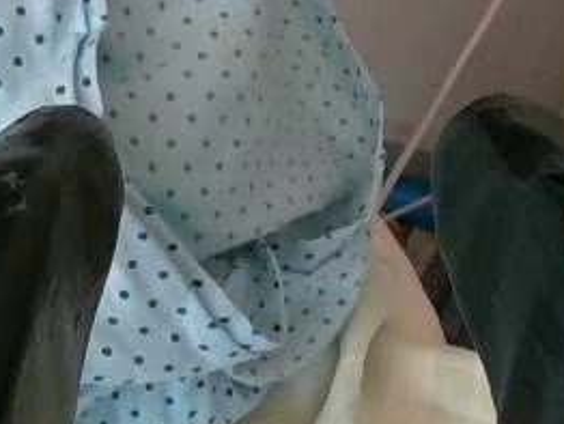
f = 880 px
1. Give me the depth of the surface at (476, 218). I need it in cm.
9.5
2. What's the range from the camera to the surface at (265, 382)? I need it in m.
0.210
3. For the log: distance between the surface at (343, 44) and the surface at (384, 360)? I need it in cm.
8.4
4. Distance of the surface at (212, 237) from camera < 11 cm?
Nope
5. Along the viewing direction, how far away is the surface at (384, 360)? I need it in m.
0.230
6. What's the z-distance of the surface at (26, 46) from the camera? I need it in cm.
16.5
